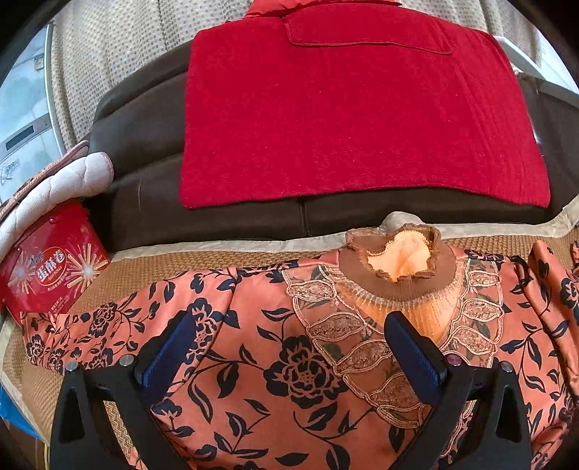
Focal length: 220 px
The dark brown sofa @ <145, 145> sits 38.7 cm from the camera.
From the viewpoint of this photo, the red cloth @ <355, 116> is 29.2 cm away.
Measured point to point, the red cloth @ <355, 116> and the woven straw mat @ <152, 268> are 40.5 cm apart.
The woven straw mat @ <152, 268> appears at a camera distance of 31.6 cm.
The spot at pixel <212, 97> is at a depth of 32.1 cm.
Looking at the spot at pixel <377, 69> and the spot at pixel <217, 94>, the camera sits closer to the spot at pixel <377, 69>.
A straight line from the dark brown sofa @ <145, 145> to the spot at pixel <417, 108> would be 54.8 cm long.
